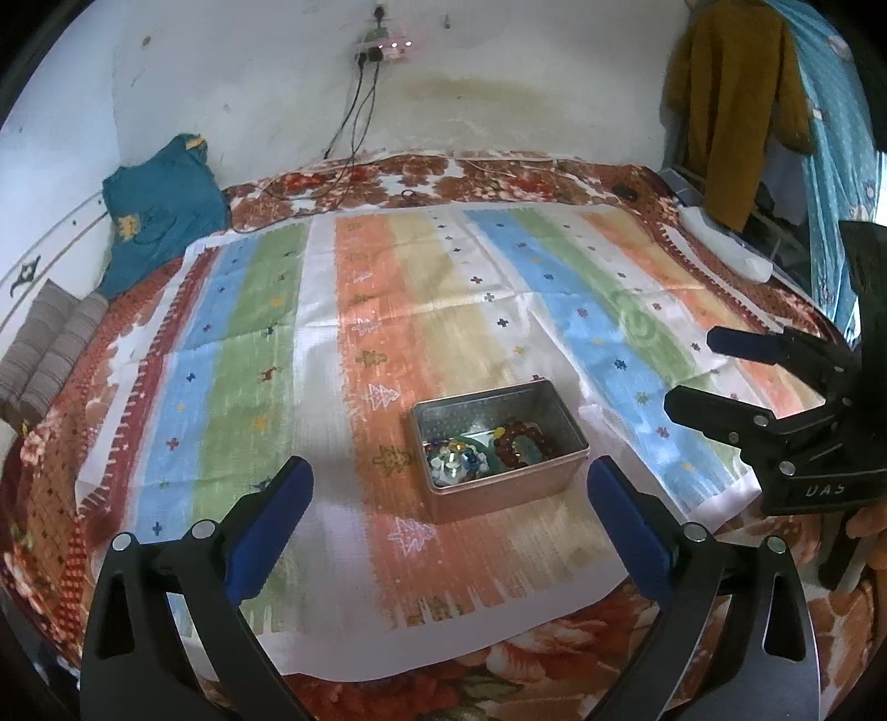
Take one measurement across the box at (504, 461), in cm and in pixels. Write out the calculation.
Physical size: about 11.2 cm
Endpoints: (491, 389), (512, 506)
Apparent size = sqrt((512 - 491)^2 + (506 - 389)^2) = 119 px
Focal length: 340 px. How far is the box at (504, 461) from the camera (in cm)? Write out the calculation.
Depth = focal length * physical size / apparent size = 340 * 11.2 / 119 = 32.0 cm
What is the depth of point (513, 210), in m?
0.833
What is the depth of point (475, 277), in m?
0.570
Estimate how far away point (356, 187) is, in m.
0.860
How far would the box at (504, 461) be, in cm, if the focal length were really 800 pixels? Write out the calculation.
Depth = focal length * physical size / apparent size = 800 * 11.2 / 119 = 75.3 cm
